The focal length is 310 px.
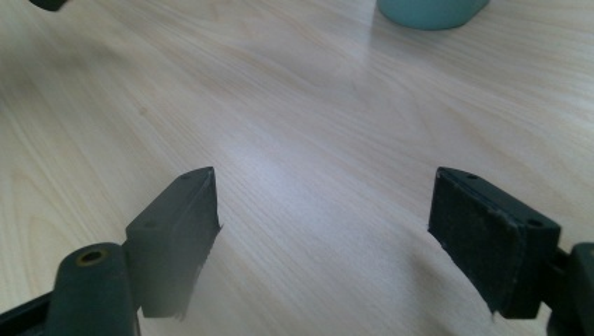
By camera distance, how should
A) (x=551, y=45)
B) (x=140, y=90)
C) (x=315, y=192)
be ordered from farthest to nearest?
(x=140, y=90)
(x=551, y=45)
(x=315, y=192)

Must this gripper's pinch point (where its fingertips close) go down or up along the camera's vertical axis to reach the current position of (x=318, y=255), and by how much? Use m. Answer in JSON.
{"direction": "down", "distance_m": 0.028}

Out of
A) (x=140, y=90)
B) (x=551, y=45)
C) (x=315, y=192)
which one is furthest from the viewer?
(x=140, y=90)

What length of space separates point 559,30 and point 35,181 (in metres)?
0.311

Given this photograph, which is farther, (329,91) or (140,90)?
(140,90)

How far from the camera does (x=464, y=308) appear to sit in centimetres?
11.0

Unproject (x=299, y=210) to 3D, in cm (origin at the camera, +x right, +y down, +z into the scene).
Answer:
(0.2, 1.9, 13.9)

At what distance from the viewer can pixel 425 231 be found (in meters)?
0.125

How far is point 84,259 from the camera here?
0.061 metres

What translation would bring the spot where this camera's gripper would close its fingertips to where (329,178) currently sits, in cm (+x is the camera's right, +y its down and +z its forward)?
(0.7, -0.4, 3.3)

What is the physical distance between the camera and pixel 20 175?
0.591 ft

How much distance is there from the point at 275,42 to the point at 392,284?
16.4 centimetres

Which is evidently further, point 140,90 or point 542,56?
point 140,90

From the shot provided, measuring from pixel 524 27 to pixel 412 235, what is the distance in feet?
0.481

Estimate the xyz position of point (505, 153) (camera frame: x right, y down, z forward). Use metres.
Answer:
(0.095, -0.007, 0.137)

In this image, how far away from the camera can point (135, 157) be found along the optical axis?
173mm

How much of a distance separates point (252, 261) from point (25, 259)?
11.7 centimetres

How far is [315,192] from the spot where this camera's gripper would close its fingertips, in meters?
0.030

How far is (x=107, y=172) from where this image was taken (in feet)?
0.560

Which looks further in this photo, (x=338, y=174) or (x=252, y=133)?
(x=252, y=133)

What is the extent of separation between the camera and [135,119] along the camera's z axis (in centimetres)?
18.9

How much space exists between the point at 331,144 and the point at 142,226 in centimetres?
10.6

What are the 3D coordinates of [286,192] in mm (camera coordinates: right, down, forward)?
(-4, 11, 145)

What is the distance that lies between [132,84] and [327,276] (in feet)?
0.599

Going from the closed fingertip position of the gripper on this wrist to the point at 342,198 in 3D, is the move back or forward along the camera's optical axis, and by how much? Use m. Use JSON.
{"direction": "forward", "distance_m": 0.027}

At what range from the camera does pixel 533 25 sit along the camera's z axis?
0.174 metres

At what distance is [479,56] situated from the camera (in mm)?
168
